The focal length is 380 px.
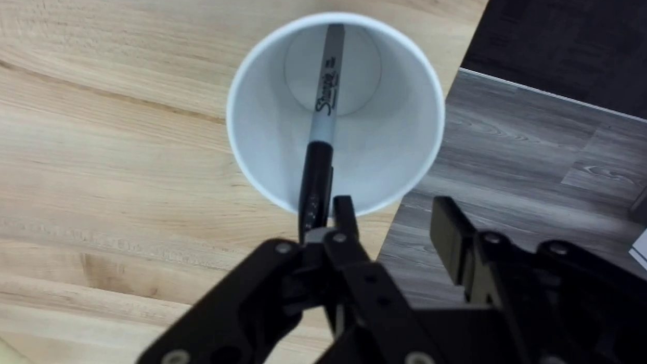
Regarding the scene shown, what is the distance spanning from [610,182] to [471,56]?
0.72 m

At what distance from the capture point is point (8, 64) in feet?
0.82

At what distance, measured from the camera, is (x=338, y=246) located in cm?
12.1

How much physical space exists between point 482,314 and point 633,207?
1.72 metres

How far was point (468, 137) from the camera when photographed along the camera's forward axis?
1.26 m

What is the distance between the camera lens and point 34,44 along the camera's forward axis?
24.5cm

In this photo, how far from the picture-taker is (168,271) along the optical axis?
34.3 centimetres

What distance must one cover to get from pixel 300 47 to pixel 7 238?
0.979ft

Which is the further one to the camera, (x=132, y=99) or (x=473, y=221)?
(x=473, y=221)

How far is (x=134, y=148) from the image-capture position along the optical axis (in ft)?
0.93

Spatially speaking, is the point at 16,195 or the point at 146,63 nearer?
the point at 146,63

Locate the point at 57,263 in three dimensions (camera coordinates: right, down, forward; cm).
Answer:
(-23.5, 7.2, 33.9)

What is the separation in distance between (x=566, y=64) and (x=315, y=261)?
4.265ft

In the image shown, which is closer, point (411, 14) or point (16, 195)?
point (411, 14)

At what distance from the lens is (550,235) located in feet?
4.81

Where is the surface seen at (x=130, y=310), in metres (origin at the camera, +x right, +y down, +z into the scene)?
(-0.186, 0.124, 0.369)

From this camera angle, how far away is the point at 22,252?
33.3 centimetres
